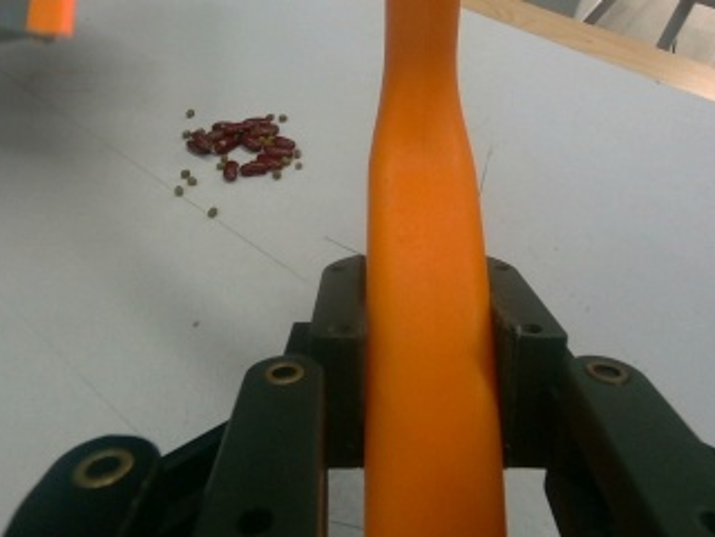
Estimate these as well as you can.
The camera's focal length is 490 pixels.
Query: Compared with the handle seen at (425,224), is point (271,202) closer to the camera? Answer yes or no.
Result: no
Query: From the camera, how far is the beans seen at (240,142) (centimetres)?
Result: 28.6
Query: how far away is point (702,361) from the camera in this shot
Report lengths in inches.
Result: 8.2
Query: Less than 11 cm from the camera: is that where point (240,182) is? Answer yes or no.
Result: no
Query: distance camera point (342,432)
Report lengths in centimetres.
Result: 8.0
